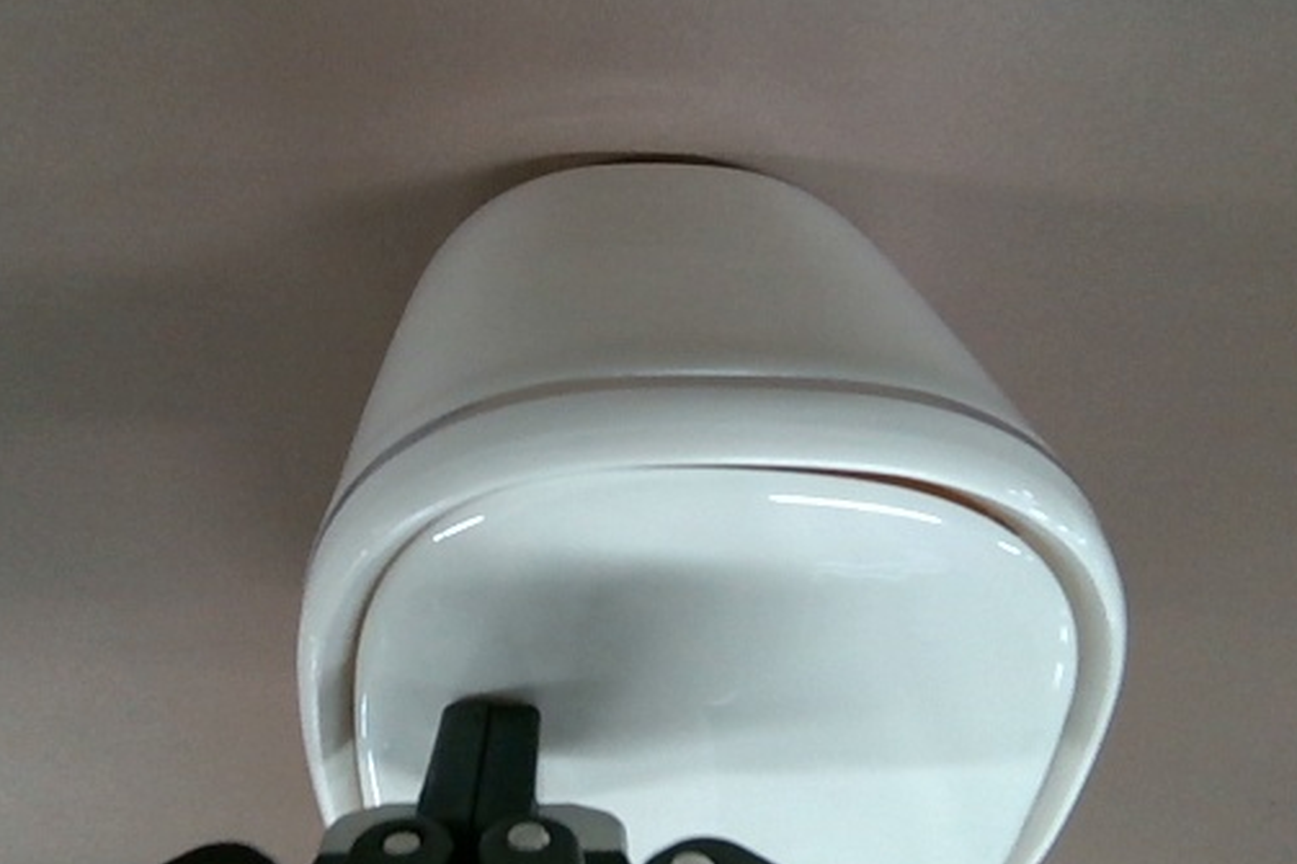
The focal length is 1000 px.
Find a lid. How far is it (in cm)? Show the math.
Pixel: (816, 669)
Edges: (378, 581), (1058, 745)
Size in the image = sqrt((1058 - 378)^2 + (745 - 581)^2) = 699 px
Actual size: about 11.1 cm
Distance = focal length * actual size / size in the image = 1000 * 11.1 / 699 = 15.9 cm
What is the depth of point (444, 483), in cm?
13.7
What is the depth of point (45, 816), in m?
0.38
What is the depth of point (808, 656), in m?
0.15
